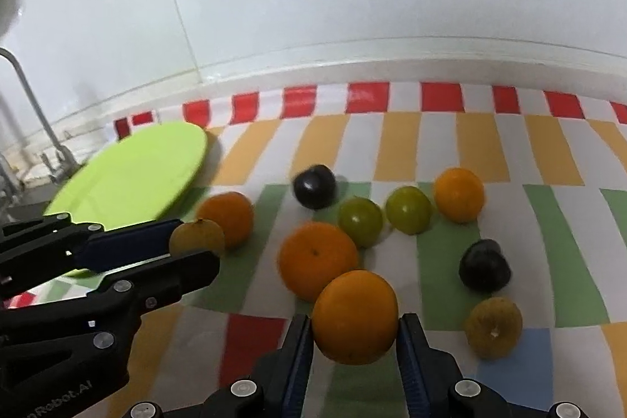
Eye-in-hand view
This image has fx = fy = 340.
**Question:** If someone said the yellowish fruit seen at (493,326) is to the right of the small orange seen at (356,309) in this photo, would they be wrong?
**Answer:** no

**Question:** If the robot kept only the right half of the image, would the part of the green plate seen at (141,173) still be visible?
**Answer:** no

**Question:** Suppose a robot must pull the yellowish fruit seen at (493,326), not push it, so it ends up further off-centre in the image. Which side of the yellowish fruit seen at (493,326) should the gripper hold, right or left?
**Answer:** right

